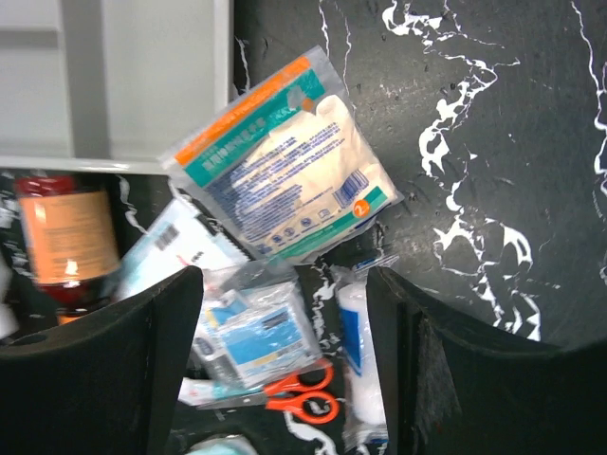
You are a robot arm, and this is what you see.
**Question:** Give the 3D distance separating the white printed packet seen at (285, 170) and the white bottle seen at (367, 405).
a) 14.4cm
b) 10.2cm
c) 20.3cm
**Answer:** a) 14.4cm

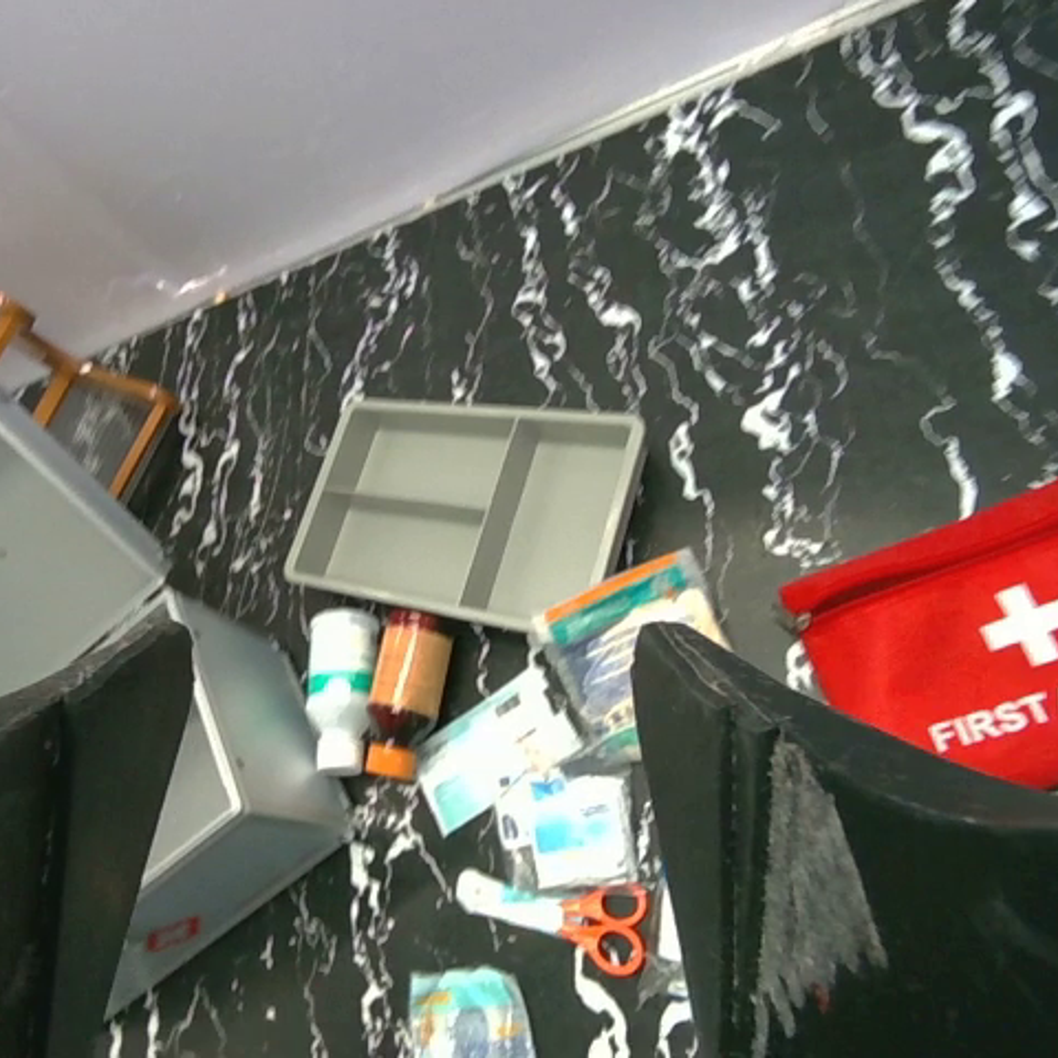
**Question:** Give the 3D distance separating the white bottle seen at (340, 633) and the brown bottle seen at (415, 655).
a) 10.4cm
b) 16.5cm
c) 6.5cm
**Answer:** c) 6.5cm

